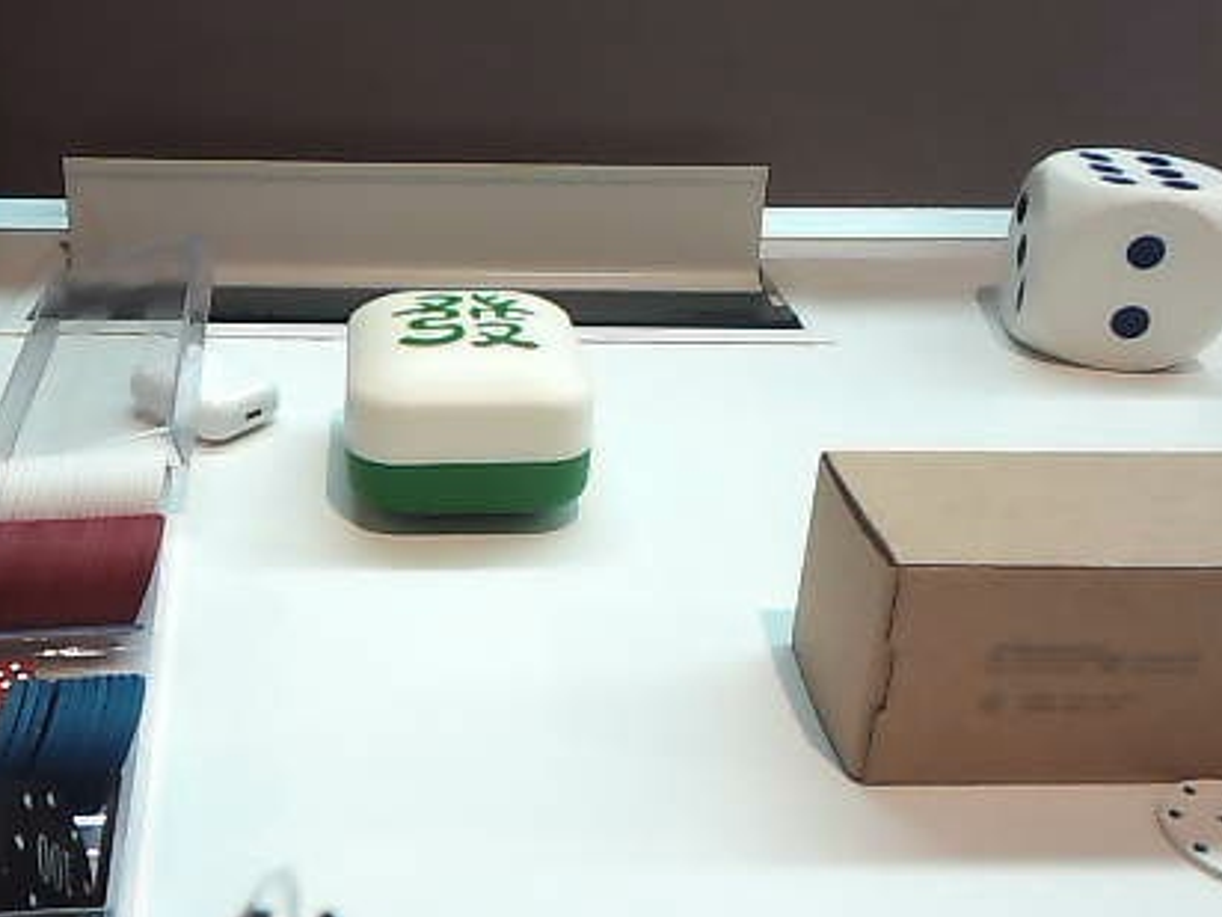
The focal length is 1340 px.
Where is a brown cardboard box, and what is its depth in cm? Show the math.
Pixel: (1015, 615)
Endpoints: (1067, 455), (1067, 781)
Size in pixels = 781 - 455 = 326 px
Actual size ~ 8.9 cm
Distance from the camera = focal length * actual size / size in pixels = 1340 * 8.9 / 326 = 36.6 cm
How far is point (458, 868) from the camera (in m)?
0.330
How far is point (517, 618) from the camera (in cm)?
42.4
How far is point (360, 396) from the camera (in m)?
0.454
